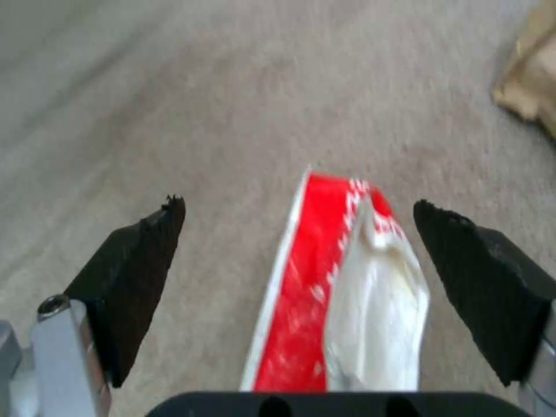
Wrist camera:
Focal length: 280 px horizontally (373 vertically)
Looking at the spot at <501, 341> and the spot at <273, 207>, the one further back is the spot at <273, 207>.
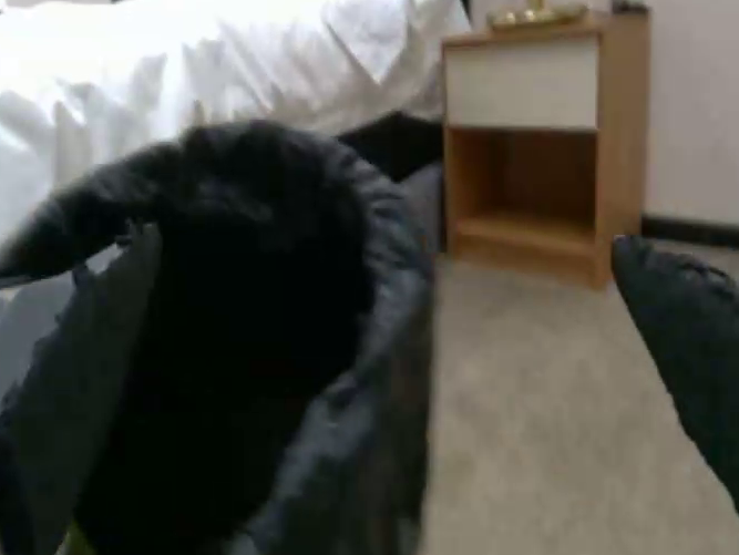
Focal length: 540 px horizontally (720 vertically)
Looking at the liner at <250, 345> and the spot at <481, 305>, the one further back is the spot at <481, 305>.
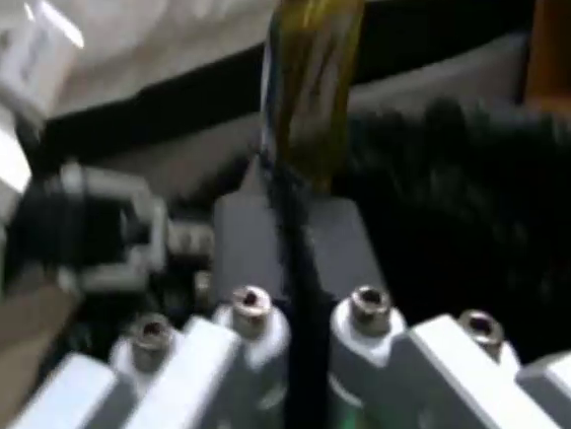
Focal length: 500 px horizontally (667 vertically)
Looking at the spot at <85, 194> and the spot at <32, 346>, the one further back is the spot at <32, 346>.
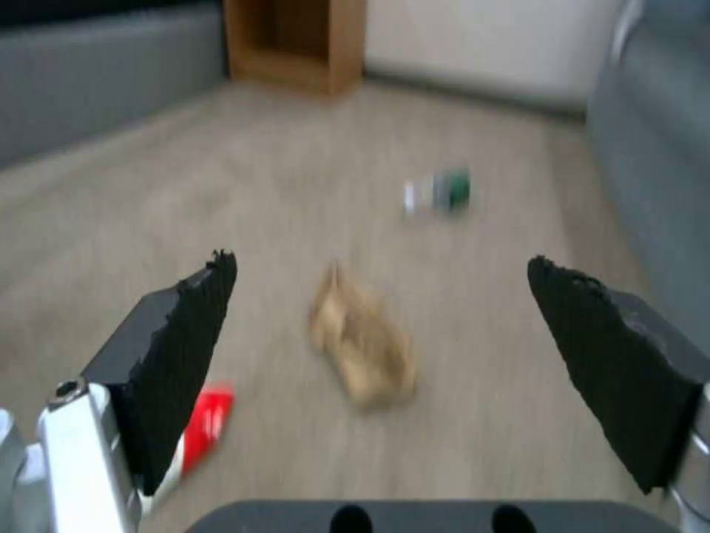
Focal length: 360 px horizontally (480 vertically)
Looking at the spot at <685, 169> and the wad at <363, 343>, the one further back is the spot at <685, 169>.
